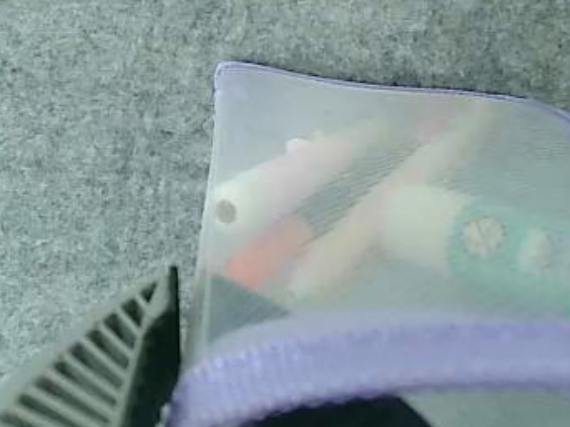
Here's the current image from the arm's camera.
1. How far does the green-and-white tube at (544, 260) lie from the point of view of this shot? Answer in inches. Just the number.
10.1
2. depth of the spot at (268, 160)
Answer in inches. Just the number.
10.5
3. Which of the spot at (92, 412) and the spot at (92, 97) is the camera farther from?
spot at (92, 97)
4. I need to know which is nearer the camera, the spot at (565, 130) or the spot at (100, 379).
spot at (100, 379)
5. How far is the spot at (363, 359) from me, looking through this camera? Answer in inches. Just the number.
3.6
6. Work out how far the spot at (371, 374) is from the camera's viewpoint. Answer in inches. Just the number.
3.6
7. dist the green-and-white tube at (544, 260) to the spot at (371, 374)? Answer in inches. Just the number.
7.1
